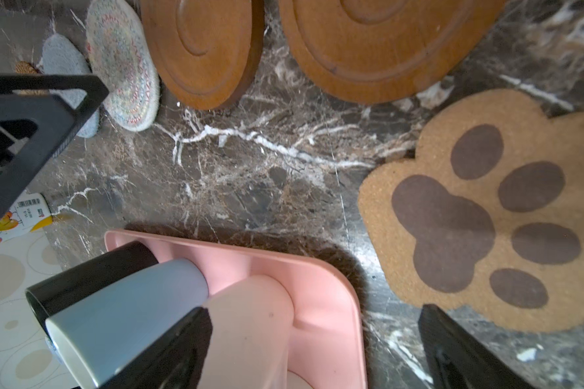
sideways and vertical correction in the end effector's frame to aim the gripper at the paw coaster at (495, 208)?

9.0 centimeters to the right and 3.2 centimeters up

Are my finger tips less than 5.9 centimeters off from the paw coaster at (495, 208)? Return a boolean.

false

